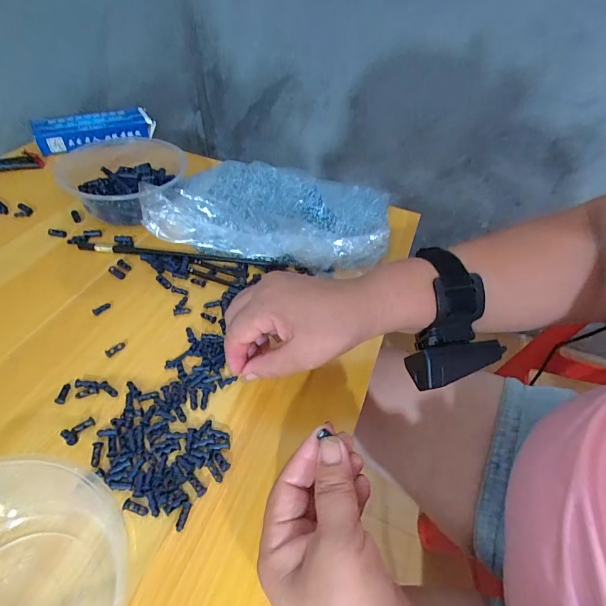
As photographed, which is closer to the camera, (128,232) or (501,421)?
(501,421)

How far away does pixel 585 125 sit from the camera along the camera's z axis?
659mm

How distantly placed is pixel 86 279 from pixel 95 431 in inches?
6.92

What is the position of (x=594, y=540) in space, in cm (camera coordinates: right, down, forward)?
(14.7, 11.9, 18.2)

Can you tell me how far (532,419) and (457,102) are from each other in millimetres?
646

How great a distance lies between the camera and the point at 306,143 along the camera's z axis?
0.901 metres

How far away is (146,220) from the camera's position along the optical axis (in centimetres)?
37.6

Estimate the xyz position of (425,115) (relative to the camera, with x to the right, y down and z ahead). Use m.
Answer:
(0.252, -0.389, 0.751)

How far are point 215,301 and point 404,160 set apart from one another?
623 millimetres

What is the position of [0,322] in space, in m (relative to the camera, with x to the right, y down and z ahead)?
(-0.280, 0.018, 0.336)

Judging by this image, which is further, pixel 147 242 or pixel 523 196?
pixel 523 196

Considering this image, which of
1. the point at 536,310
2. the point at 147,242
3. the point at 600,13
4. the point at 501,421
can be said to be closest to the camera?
the point at 536,310

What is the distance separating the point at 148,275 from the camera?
384 mm

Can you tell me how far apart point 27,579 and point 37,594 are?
0.011m

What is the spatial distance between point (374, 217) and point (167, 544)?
14.80 inches

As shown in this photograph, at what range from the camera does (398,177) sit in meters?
0.823

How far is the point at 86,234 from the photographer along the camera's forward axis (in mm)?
418

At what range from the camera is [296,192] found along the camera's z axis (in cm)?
46.4

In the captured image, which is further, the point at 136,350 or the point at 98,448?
the point at 136,350

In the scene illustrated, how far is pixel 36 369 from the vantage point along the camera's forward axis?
0.303 meters

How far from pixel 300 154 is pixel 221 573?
0.894 m

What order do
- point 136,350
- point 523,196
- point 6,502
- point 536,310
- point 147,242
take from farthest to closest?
point 523,196
point 147,242
point 136,350
point 536,310
point 6,502

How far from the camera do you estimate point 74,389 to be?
0.291 metres
